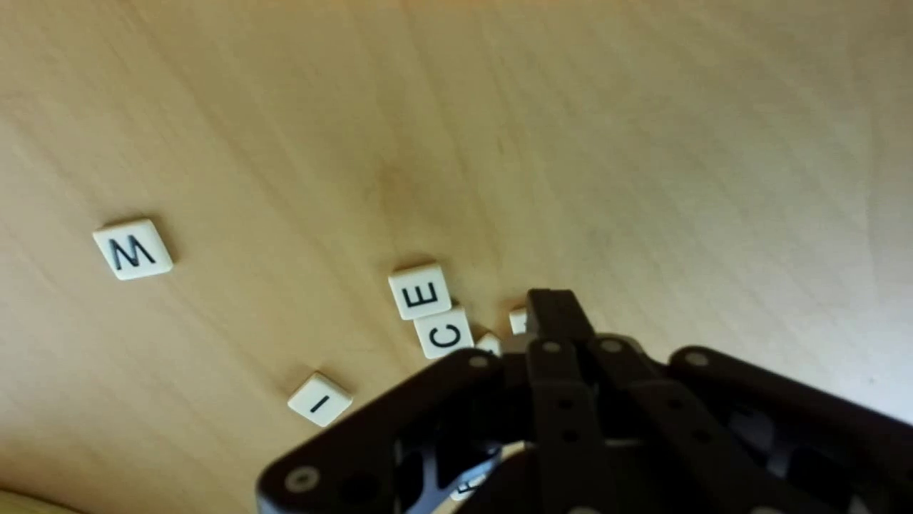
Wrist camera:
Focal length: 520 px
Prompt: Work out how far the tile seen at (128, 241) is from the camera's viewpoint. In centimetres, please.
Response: 17.1cm from the camera.

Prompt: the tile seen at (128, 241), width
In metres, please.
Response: Roughly 0.020m.

